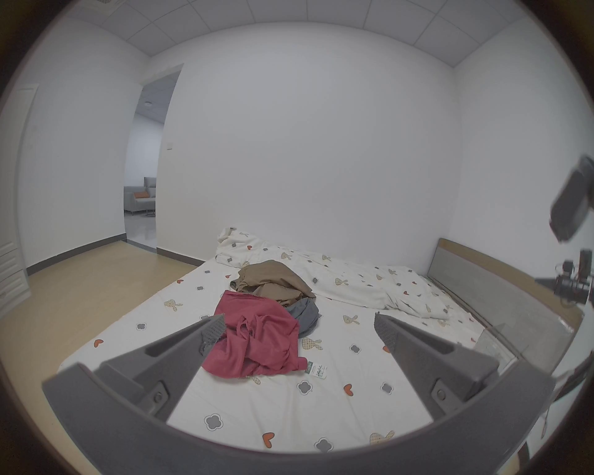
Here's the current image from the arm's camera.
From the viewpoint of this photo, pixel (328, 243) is 4.5 ft away.
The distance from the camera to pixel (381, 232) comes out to 4.3 ft.
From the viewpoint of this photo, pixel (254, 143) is 4.0 ft away.
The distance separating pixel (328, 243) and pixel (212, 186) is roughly 3.9 ft.
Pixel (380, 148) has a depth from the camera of 3.7 ft.
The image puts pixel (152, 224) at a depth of 8.3 ft.
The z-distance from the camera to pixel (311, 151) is 3.9 ft.
